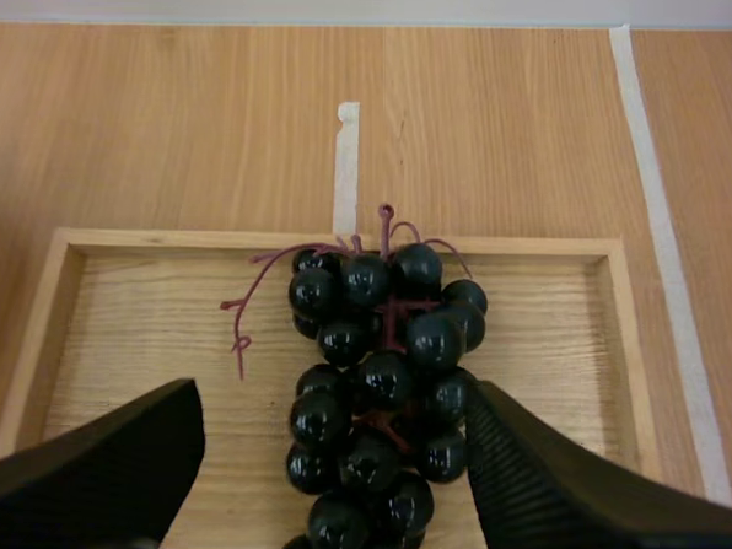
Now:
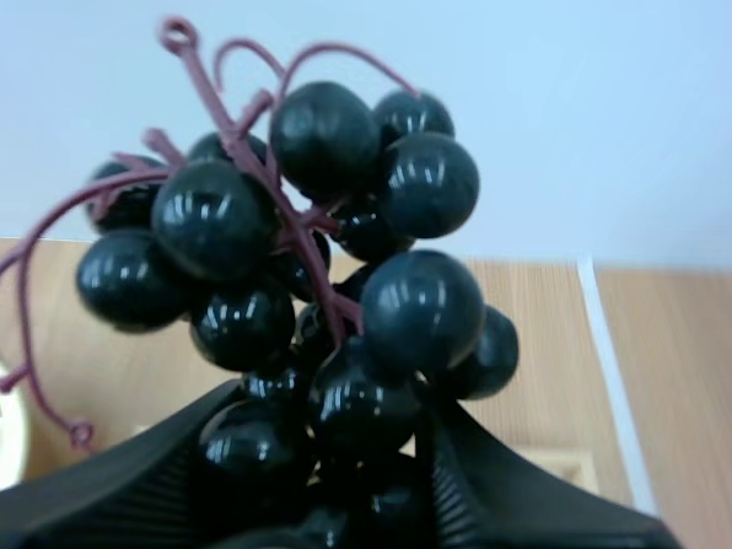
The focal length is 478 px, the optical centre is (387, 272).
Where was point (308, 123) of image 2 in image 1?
moved
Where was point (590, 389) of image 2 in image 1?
[619, 175]
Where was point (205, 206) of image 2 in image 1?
moved
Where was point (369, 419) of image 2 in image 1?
moved
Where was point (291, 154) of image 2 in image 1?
moved
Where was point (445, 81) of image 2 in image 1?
out of view
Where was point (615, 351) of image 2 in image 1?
[653, 130]
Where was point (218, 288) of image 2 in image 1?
on the gripper
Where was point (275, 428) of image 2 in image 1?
on the gripper
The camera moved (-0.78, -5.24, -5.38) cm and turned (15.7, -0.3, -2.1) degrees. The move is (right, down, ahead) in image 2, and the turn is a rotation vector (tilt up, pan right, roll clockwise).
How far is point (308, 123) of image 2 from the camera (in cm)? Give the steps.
Same point in image 1: it moved, so can't triangulate
Estimated depth ≈ 8.8 cm
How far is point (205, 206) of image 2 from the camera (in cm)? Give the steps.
Same point in image 1: it moved, so can't triangulate
Estimated depth ≈ 8.4 cm
